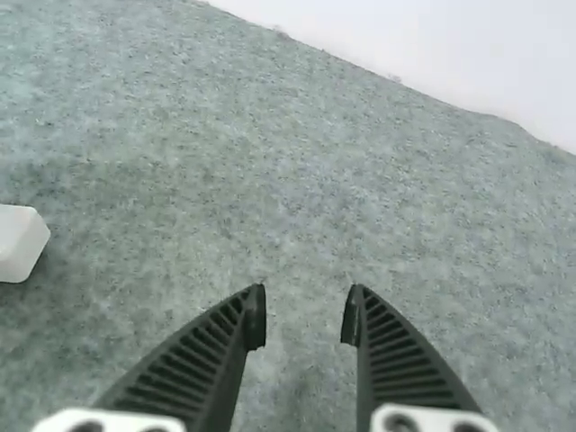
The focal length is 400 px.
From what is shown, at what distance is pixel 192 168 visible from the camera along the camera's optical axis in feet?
0.792

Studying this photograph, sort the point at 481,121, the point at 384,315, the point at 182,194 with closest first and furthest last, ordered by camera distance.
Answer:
the point at 384,315
the point at 182,194
the point at 481,121

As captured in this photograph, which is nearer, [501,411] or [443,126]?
[501,411]

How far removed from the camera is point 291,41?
1.184 ft

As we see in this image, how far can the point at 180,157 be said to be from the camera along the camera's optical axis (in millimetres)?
244

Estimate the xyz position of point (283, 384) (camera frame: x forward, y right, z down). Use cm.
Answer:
(18.0, -0.5, 7.4)

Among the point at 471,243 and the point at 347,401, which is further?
the point at 471,243

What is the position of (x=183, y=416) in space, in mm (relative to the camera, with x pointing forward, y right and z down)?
(76, -21, 37)

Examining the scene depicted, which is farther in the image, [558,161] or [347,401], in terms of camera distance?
[558,161]

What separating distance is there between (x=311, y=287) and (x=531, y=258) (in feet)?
0.530

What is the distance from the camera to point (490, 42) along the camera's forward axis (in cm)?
35.6

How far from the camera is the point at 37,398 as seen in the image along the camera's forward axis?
0.511ft

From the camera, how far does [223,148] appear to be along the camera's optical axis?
0.844 feet

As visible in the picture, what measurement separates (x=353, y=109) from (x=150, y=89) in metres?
0.152

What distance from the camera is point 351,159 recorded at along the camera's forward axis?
11.27 inches

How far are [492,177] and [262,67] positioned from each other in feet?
0.655

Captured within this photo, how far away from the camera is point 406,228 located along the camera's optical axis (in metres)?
0.261

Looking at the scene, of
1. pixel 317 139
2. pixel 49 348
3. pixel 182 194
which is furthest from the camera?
pixel 317 139

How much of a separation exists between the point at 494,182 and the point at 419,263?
11.4 cm

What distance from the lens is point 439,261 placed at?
0.251 m

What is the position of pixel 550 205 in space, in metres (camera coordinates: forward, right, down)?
(0.311, 0.195, -0.008)

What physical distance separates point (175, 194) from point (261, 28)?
20.9 cm

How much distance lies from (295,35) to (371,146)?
0.166 meters
